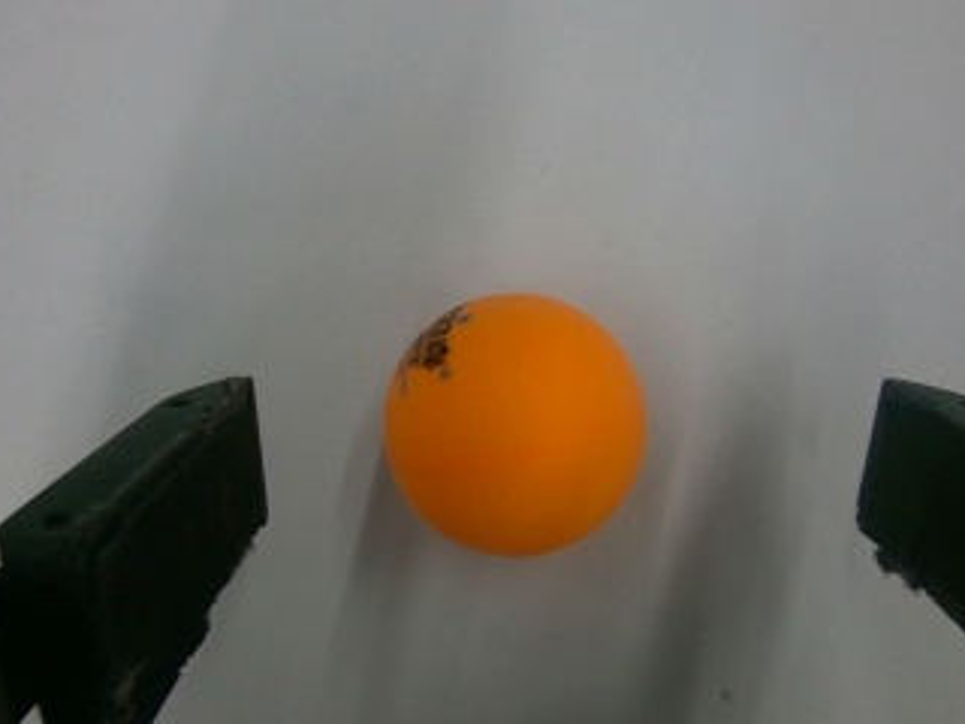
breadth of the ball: 38mm
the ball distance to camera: 88mm
